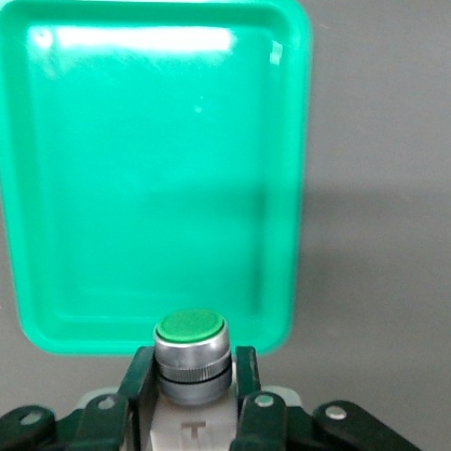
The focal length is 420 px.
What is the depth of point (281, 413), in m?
0.11
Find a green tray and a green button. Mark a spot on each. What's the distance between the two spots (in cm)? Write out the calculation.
Green tray: at (147, 105), depth ≈ 37.2 cm
Green button: at (188, 326), depth ≈ 15.3 cm
Offset across the image ≈ 15.7 cm
Depth offset = 37.2 - 15.3 = 21.9 cm
Distance = √(offset across the image² + depth offset²) = √(15.7² + 21.9²) = 26.9 cm
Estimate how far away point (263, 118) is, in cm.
37.8
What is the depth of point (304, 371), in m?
0.47
